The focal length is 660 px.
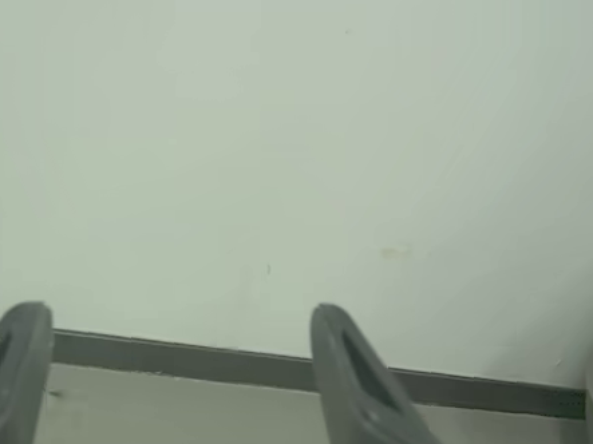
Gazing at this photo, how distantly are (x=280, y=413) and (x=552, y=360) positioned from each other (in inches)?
12.76

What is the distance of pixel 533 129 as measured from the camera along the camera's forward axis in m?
0.653

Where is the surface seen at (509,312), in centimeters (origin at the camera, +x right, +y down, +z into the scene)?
(23.1, 10.2, 76.5)

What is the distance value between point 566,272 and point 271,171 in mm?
338

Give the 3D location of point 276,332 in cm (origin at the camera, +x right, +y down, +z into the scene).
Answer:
(-2.3, 12.7, 75.0)

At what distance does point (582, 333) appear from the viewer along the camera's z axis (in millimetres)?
792

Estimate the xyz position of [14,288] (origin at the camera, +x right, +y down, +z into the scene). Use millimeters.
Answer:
(-310, 71, 679)

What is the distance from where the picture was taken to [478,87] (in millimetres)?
627

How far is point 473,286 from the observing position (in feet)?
2.436

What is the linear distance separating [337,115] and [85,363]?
1.320ft

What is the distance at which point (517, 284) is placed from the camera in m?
0.746

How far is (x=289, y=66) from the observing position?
594mm

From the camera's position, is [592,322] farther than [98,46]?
Yes

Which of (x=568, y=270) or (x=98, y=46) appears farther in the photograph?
(x=568, y=270)

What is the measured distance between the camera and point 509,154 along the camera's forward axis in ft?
2.178

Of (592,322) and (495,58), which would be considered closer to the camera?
(495,58)

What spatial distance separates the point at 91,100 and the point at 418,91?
290mm

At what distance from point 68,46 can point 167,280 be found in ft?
0.862

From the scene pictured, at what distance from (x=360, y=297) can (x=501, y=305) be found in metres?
0.155

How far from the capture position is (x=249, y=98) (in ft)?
1.981

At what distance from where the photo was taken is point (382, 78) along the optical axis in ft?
2.005
